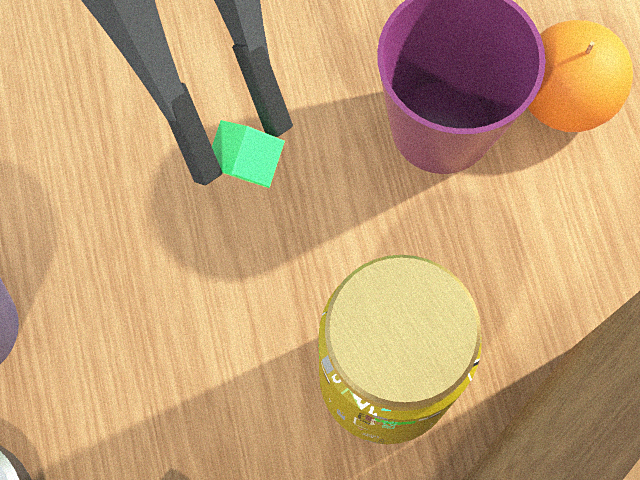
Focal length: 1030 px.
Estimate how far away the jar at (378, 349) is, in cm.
46.1
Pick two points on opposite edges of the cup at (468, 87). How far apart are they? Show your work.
Physical size ≈ 8.1 cm
Endpoints: (382, 87), (540, 87)
Size in pixels = 540 − 382 = 158 px
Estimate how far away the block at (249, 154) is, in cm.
40.6
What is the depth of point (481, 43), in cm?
57.7
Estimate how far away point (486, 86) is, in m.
0.602
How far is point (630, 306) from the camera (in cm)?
43.1
